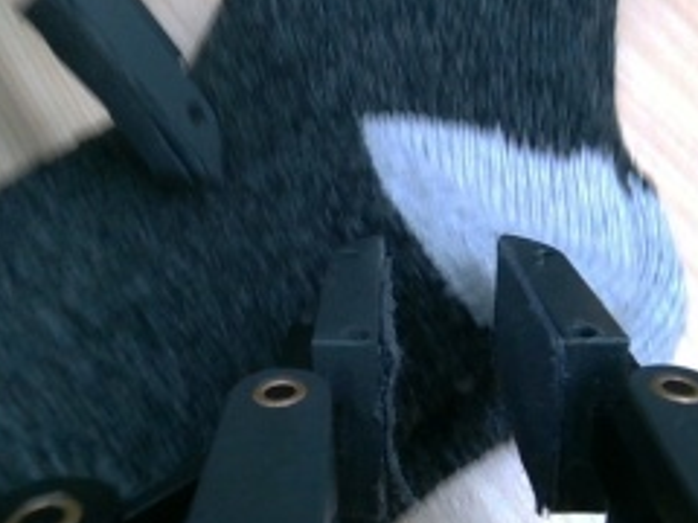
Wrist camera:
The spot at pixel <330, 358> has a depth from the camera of 7.2 centimetres.
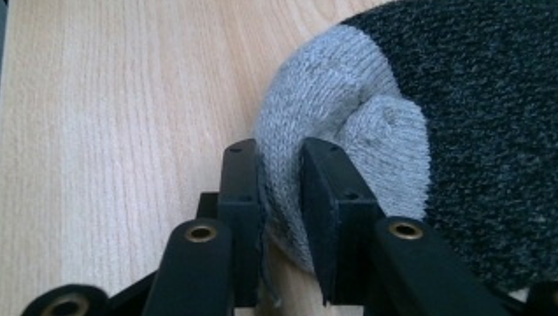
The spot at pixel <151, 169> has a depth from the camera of 11.8 centimetres.
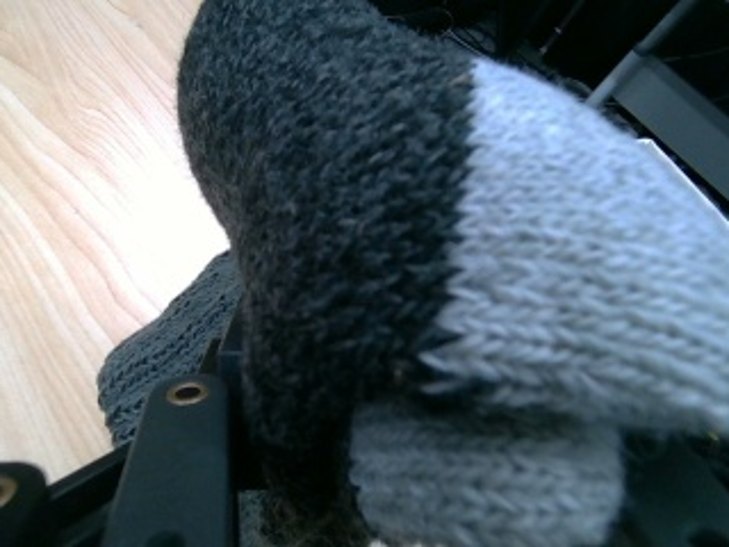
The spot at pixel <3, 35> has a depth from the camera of 35.4 centimetres.
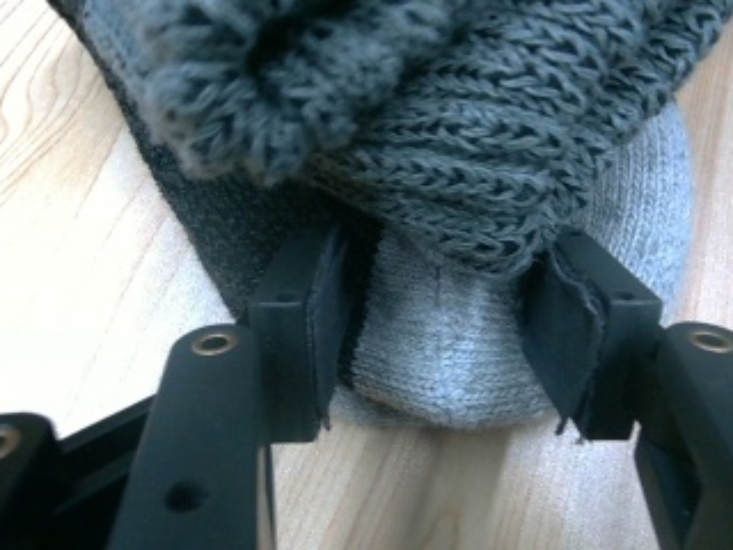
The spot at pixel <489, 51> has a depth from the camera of 6.4 centimetres.
